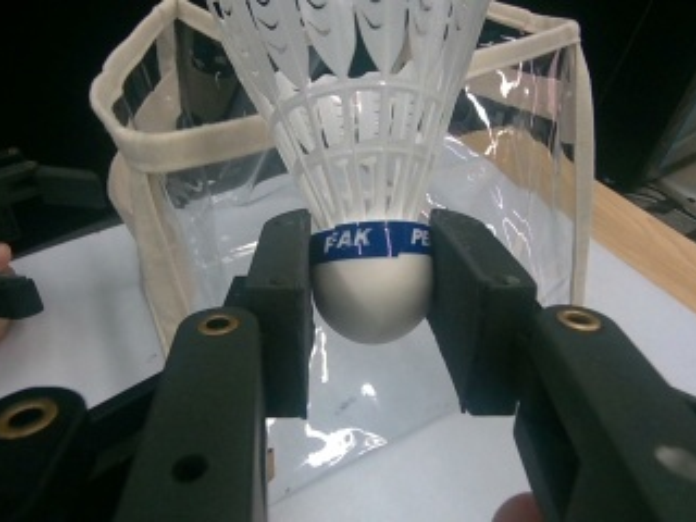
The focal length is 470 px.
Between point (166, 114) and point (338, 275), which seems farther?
point (166, 114)

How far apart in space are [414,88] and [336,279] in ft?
0.15

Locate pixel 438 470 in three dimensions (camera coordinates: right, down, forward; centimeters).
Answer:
(5.2, 12.2, 27.5)

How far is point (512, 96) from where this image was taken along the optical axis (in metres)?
0.34

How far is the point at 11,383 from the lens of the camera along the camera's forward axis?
1.010ft

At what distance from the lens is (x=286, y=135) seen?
0.351ft

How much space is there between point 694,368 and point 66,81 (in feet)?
2.72

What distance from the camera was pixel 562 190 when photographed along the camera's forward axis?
0.30 metres

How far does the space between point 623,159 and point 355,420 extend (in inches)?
58.37

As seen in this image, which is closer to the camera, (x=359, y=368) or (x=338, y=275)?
(x=338, y=275)

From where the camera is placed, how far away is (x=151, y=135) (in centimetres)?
12.6

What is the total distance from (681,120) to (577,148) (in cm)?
140.6

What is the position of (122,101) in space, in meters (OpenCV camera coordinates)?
(-0.094, -0.067, 0.195)

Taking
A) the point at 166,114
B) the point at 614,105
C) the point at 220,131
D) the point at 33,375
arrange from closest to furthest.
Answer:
1. the point at 220,131
2. the point at 166,114
3. the point at 33,375
4. the point at 614,105

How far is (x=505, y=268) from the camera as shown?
0.08m

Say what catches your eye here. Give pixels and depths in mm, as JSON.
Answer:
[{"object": "white shuttlecock", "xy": [370, 164], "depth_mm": 104}]

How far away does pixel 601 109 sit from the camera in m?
1.39

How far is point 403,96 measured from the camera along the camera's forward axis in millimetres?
105
